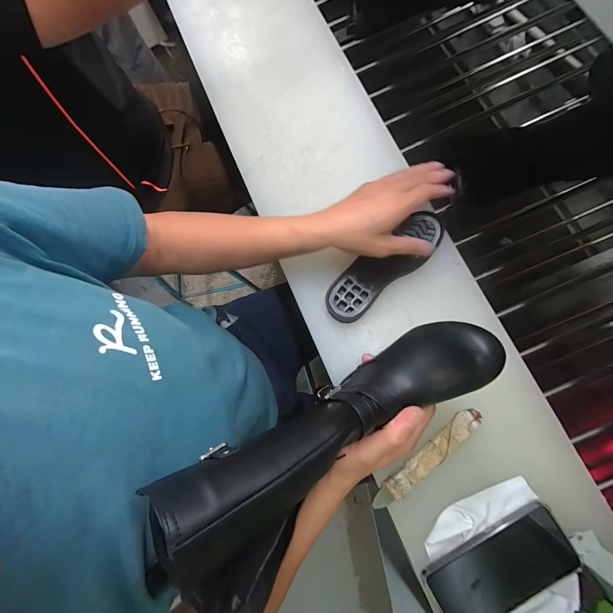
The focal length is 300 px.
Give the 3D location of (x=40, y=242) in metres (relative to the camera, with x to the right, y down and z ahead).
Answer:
(-0.203, -0.049, 0.229)

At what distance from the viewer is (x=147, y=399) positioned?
24.1cm

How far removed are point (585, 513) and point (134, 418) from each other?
0.498m

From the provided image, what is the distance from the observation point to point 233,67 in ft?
1.783

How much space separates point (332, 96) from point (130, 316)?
1.585 feet

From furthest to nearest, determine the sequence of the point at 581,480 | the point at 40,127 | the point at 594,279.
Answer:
the point at 594,279, the point at 40,127, the point at 581,480

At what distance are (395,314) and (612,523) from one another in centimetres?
34.1

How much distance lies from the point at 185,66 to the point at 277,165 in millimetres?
1733

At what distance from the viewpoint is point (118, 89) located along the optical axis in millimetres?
539

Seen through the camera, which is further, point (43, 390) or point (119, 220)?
point (119, 220)

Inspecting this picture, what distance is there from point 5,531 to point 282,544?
174 millimetres

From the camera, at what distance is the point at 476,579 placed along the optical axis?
0.394 meters

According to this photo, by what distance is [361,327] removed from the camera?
0.422 m

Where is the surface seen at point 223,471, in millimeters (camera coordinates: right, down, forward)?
(-54, 107, 195)

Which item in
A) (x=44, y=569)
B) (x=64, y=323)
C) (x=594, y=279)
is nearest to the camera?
(x=44, y=569)

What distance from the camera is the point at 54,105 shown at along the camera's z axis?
1.358 ft

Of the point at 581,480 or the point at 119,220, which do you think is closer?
the point at 119,220

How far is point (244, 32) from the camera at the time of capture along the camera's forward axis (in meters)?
0.563

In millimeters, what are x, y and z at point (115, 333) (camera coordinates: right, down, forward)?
(-155, 22, 244)

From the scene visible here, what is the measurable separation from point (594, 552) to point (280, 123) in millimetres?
710

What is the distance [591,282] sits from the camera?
659mm

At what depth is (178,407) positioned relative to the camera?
265mm

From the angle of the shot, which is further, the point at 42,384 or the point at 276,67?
the point at 276,67
